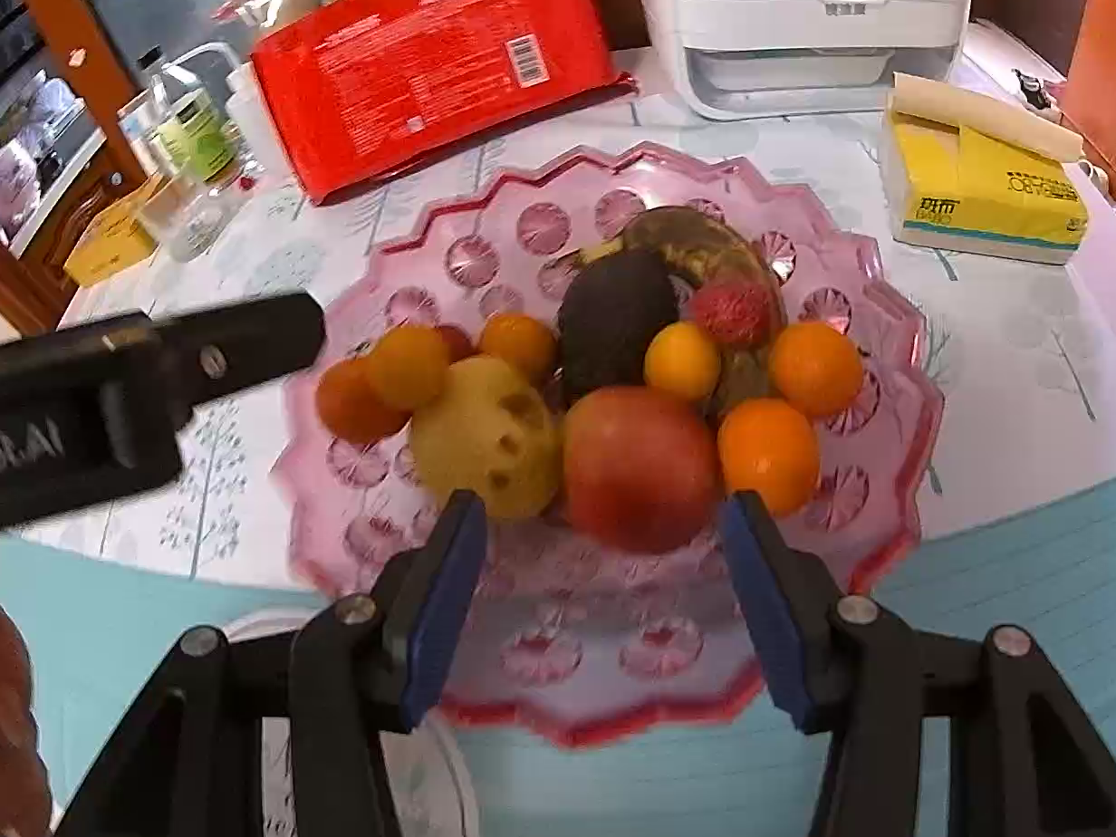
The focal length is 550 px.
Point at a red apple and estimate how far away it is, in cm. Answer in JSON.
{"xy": [639, 464], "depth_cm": 19.0}
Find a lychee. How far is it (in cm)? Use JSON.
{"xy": [734, 310], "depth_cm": 21.2}
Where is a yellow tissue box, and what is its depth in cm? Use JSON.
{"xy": [983, 187], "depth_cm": 25.8}
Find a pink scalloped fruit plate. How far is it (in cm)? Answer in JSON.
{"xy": [457, 251], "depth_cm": 29.0}
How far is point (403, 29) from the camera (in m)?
0.352
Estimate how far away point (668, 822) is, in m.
0.163
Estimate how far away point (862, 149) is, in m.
0.363
